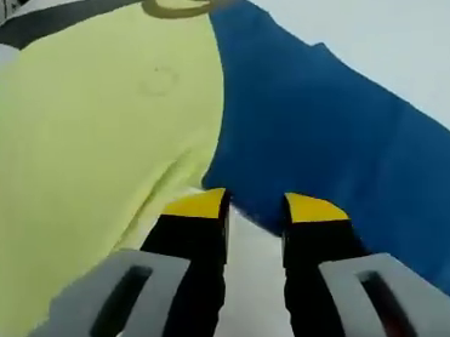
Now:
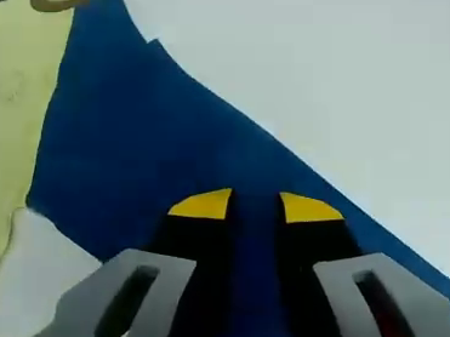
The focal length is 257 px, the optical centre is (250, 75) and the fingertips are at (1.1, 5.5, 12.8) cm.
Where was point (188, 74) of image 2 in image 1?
[354, 70]
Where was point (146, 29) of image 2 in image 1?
[299, 33]
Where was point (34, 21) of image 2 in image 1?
[159, 26]
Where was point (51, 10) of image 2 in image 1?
[176, 17]
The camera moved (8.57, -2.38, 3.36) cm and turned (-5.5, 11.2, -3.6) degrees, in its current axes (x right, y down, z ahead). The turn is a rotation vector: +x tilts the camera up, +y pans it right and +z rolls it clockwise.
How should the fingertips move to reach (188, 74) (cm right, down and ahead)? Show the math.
Same point in image 1: (354, 70)
Lens distortion: small
With the camera's turn undone = (354, 70) rotated by (5.5, -11.2, 3.6) degrees = (300, 51)
Disparity in x = 300 - 188 = 112 px
Pixels from centre = 300 - 250 = 50 px
Depth = (focal length × move right - pixels from centre × move ahead) / disparity = (257 × 8.57 - 50 × 3.36) / 112 = (2202.49 - 168) / 112 = 2034.49 / 112 = 18.2 cm
Right of the camera = (x - centre x) × depth / focal length = (188 - 250) × 18.2 / 257 = -4.4 cm
Down from the camera = (y - centre y) × depth / focal length = (74 - 75) × 18.2 / 257 = -0.1 cm
From the fingertips = (right, down, depth) - fingertips = (-4.4, -0.1, 18.2) - (1.1, 5.5, 12.8) = (-5.5, -5.6, 5.4) cm
Between the fingers? no
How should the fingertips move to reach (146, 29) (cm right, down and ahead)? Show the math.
Same point in image 1: (299, 33)
Lens distortion: too large to triangulate
Estimated depth ≈ 20.1 cm
Right of the camera ≈ -8.7 cm
Down from the camera ≈ -3.9 cm
From the fingertips = (right, down, depth) - fingertips = (-8.7, -3.9, 20.1) - (1.1, 5.5, 12.8) = (-9.8, -9.4, 7.3) cm
Between the fingers? no
